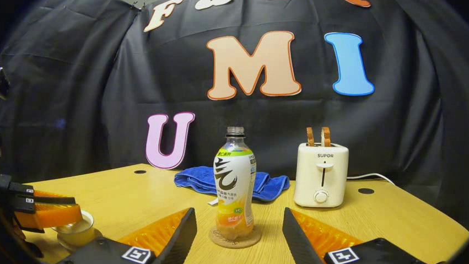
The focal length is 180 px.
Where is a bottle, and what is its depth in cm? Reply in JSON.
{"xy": [235, 160], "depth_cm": 23.7}
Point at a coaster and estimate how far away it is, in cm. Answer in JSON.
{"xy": [252, 238], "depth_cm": 25.6}
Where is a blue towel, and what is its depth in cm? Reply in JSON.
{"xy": [195, 178], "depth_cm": 53.8}
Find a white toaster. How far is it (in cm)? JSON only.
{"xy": [323, 160], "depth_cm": 36.7}
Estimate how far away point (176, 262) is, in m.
0.08
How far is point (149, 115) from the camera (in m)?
0.84
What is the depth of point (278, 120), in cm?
64.4
